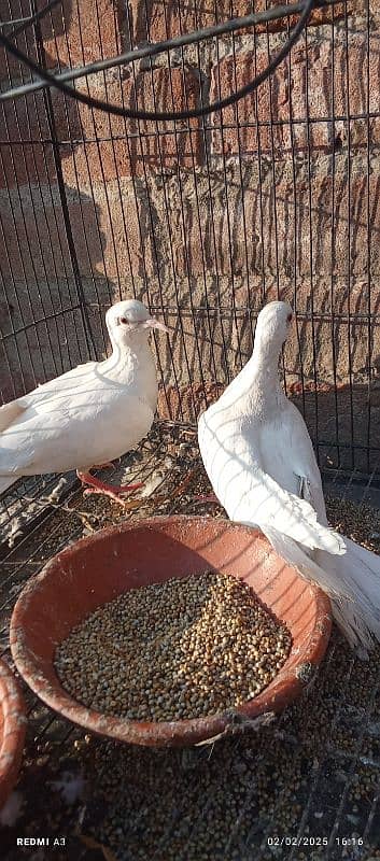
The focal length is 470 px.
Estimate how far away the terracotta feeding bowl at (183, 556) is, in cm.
37.1
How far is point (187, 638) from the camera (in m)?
0.35
